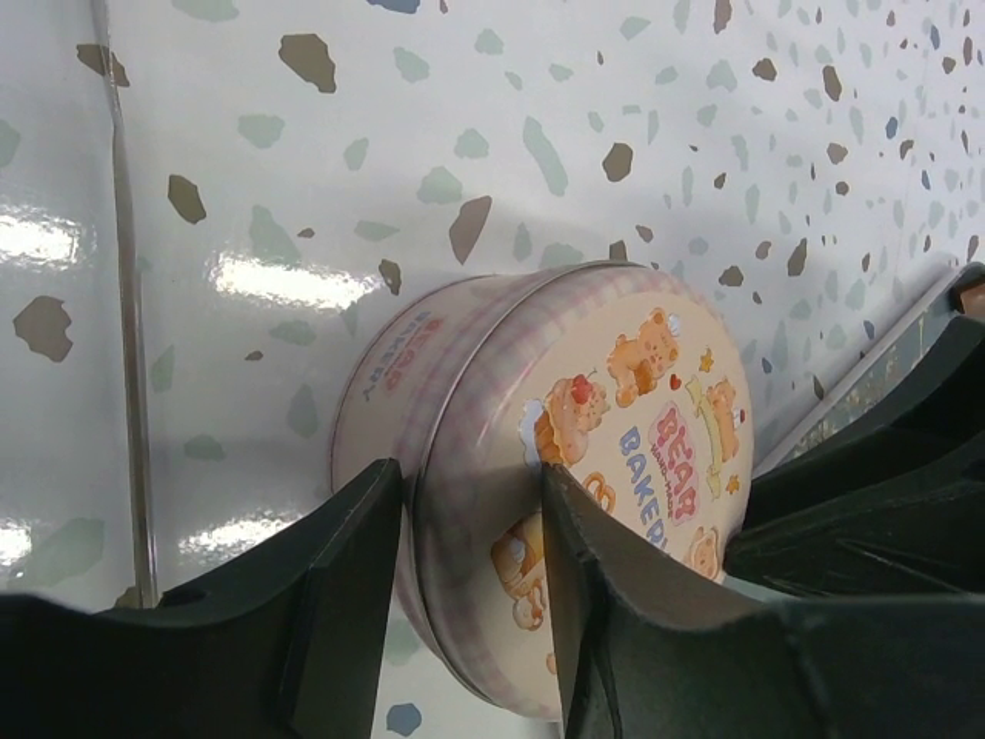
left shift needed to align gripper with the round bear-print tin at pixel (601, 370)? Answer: Nope.
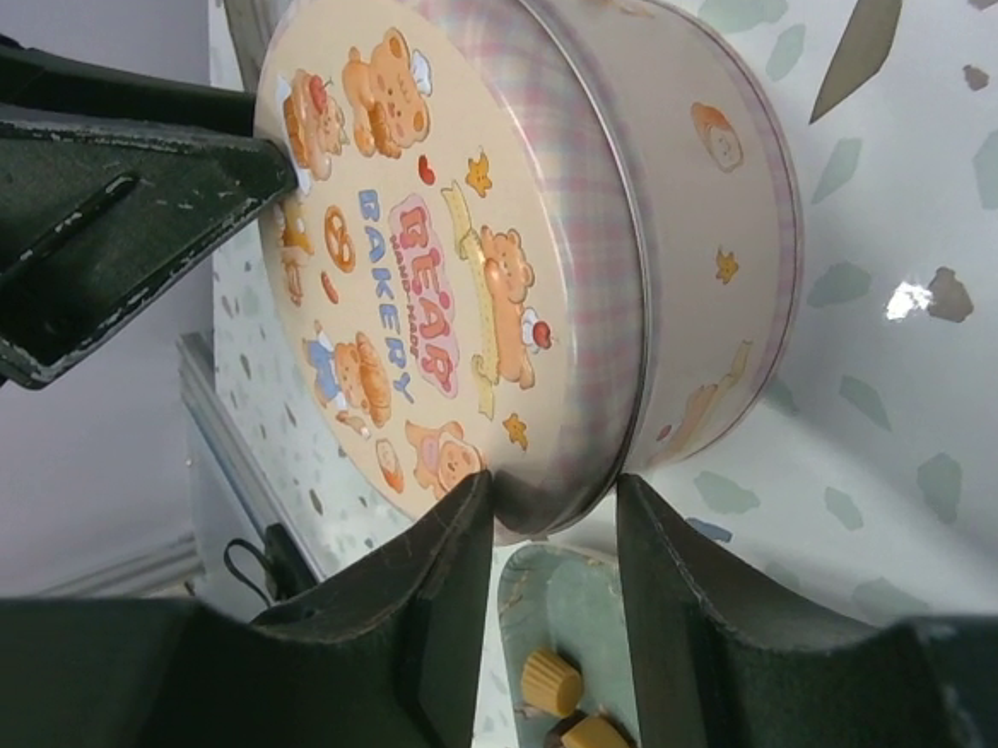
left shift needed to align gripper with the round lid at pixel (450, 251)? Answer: Yep.
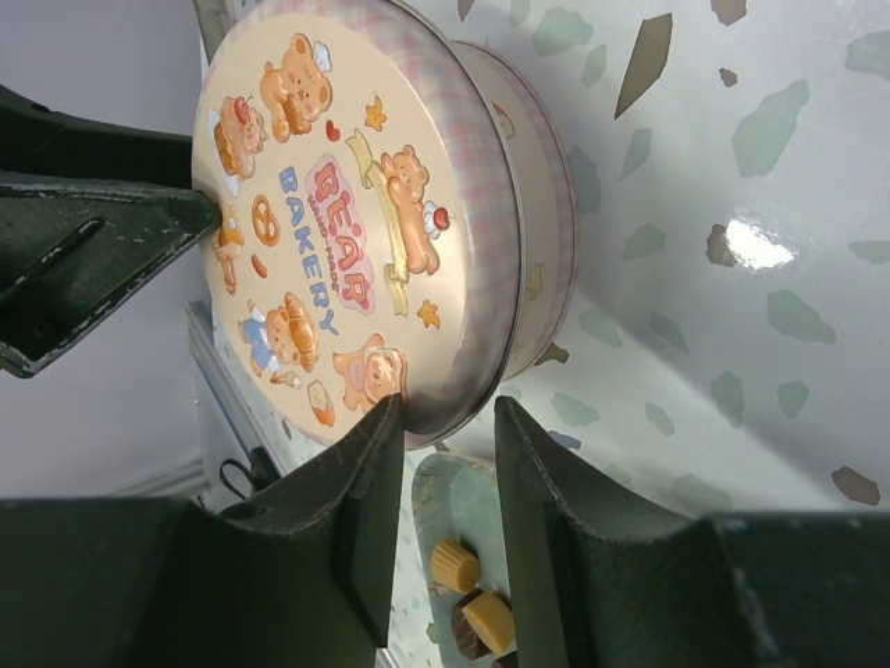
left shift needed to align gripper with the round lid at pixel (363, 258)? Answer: Yep.
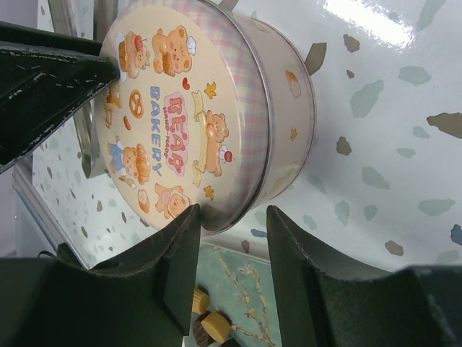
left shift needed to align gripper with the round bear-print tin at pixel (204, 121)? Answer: Yep.
